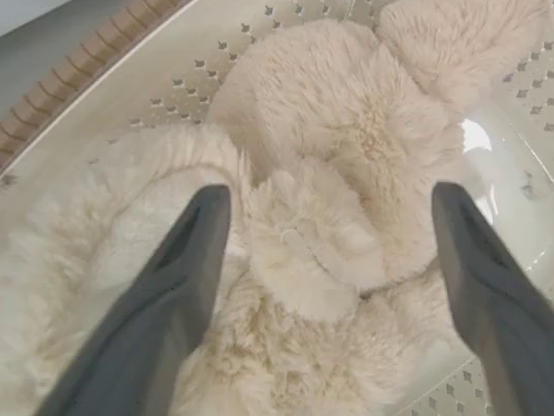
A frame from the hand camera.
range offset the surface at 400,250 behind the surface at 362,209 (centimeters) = 2.9
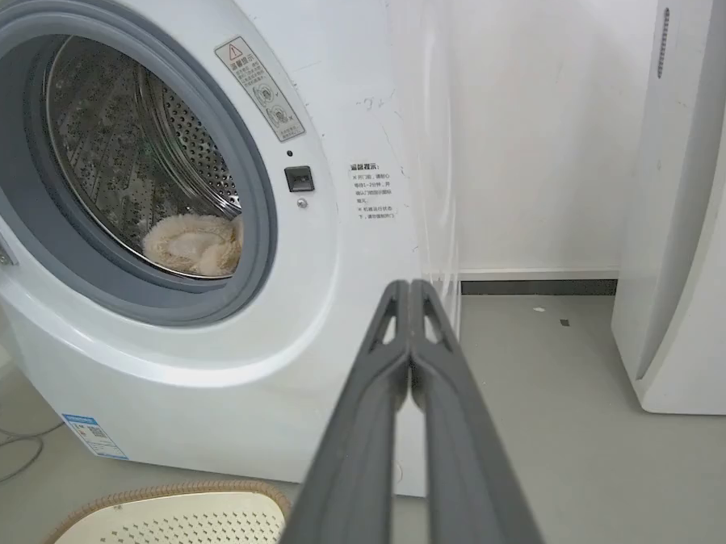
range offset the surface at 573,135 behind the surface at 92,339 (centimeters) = 14.5
